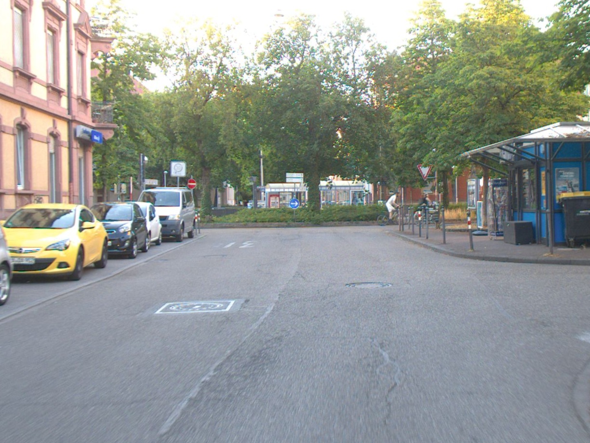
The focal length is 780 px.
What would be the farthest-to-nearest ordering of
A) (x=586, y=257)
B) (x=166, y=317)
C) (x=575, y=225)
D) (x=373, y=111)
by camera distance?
(x=373, y=111), (x=575, y=225), (x=586, y=257), (x=166, y=317)

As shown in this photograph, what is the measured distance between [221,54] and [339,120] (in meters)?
8.30

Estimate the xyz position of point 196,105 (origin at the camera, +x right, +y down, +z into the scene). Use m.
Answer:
(-6.09, -6.86, 48.45)

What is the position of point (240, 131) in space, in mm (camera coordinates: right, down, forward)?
(-3194, -5009, 45781)

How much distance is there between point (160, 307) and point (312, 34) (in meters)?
37.4

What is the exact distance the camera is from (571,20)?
18.7 meters

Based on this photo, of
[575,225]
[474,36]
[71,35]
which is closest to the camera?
[575,225]

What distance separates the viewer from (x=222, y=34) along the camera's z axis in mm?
45617

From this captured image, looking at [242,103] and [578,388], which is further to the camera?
[242,103]

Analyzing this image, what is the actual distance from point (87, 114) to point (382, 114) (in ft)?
62.2

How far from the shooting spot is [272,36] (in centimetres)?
4852

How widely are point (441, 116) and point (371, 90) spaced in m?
14.2

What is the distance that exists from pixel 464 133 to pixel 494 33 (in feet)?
12.9

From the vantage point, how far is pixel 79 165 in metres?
32.2

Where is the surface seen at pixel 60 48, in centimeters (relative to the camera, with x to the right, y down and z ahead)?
(-900, -631, 3030)

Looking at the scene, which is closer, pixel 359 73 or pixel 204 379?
pixel 204 379

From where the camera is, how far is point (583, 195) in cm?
1925

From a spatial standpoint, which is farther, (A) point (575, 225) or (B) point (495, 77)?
(B) point (495, 77)

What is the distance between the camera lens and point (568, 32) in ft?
54.2

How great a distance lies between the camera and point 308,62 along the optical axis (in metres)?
44.2

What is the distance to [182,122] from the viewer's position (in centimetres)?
4522

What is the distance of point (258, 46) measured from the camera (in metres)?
45.4

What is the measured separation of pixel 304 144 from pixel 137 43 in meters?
13.0
